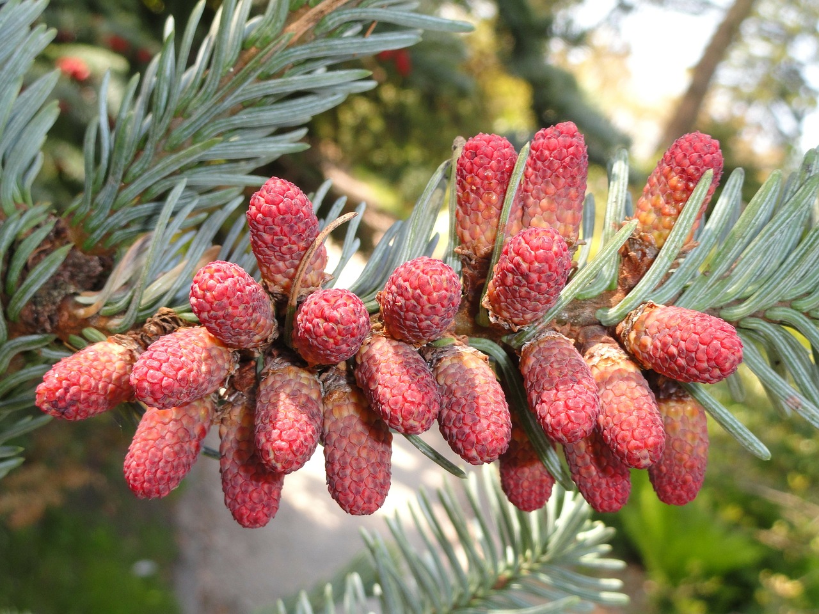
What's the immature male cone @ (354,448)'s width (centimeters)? 0.6
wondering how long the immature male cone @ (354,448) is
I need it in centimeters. 1.3
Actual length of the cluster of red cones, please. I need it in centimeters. 6.3
